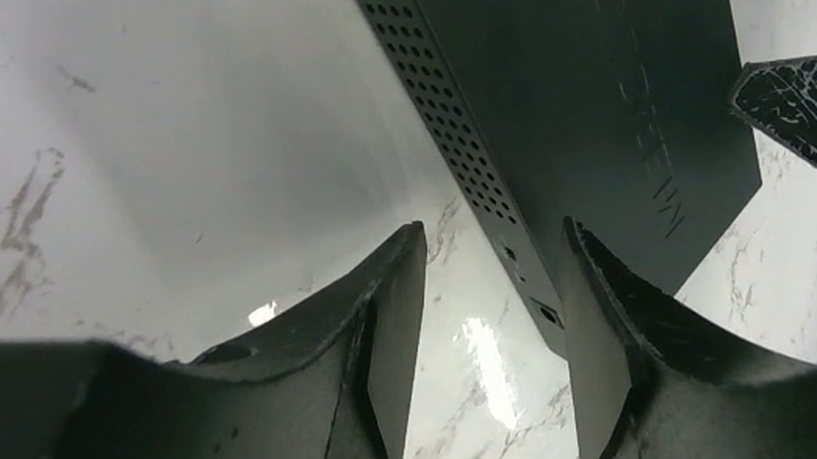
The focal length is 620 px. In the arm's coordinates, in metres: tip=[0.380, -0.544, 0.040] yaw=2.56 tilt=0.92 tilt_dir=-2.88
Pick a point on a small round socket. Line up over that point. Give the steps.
Small round socket: at (548, 317)
Spot straight below the gripper: (437, 212)
Error right in the picture ≈ 0.032 m
Error up in the picture ≈ -0.038 m
Picture right, in the arm's axes = (cos(yaw), sin(yaw)) = (cos(2.56), sin(2.56)) = (-0.836, 0.549)
Picture up, in the arm's axes = (-sin(yaw), cos(yaw)) = (-0.549, -0.836)
Move = error right × picture right + error up × picture up = 0.032 × (-0.836, 0.549) + (-0.038) × (-0.549, -0.836) = (-0.006, 0.049) m
Target = tip + move = (0.380, -0.544) + (-0.006, 0.049) = (0.374, -0.495) m
Distance to move = √((-0.006)² + 0.049²) = 0.049 m
Already lined up (within 0.02 m)? 0.049 ≥ 0.02, so no
